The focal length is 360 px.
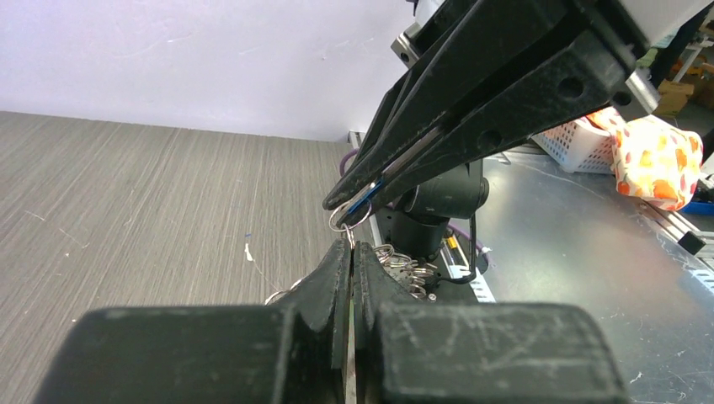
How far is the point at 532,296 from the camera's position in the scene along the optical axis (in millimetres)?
432

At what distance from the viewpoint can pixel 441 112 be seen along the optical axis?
141 millimetres

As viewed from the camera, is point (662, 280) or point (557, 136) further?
point (557, 136)

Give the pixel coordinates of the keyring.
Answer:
(407, 267)

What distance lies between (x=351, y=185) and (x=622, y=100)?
0.11 meters

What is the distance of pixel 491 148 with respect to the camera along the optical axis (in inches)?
5.61

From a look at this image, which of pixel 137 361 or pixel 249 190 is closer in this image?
pixel 137 361

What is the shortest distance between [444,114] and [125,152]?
0.54m

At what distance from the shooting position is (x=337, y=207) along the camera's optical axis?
173 millimetres

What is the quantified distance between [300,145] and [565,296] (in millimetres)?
454

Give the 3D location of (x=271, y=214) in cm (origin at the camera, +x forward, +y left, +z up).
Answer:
(47.4, 11.1, -1.3)

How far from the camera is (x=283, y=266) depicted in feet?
1.34

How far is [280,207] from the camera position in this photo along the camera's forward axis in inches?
19.23

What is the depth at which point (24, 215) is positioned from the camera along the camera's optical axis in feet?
1.31

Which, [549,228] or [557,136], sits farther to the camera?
[557,136]

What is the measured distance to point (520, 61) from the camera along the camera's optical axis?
125mm

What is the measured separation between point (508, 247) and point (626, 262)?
183 millimetres

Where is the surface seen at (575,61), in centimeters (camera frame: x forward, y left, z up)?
(10.9, -6.6, 4.3)
